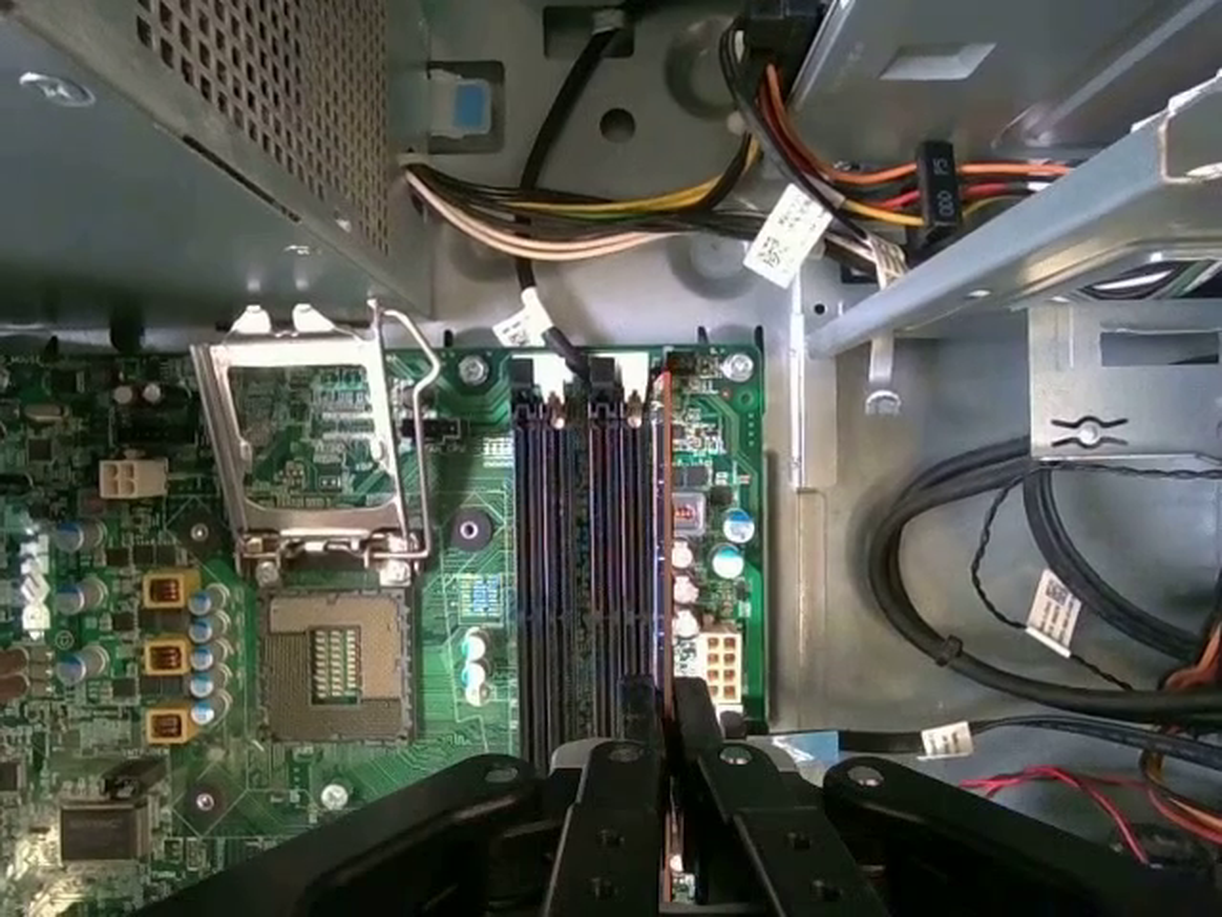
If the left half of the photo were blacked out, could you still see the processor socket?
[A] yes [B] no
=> B
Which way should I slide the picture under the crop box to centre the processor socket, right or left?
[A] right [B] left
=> A
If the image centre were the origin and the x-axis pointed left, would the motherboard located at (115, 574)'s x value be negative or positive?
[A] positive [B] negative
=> A
